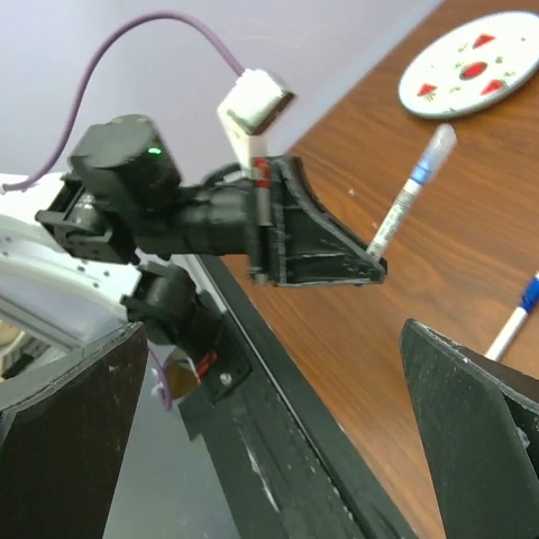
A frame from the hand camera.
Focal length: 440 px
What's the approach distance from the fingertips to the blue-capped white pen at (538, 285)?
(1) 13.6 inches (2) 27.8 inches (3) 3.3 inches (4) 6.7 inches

4

